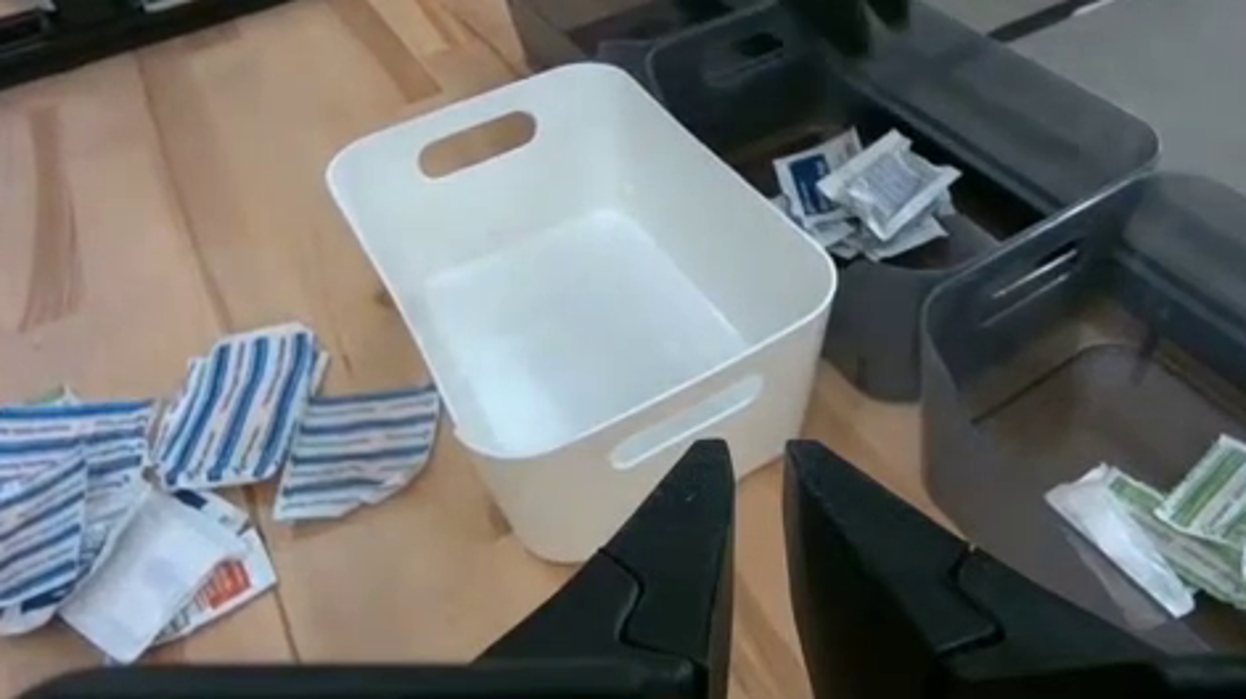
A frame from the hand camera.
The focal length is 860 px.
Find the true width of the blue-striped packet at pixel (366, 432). 5.8 cm
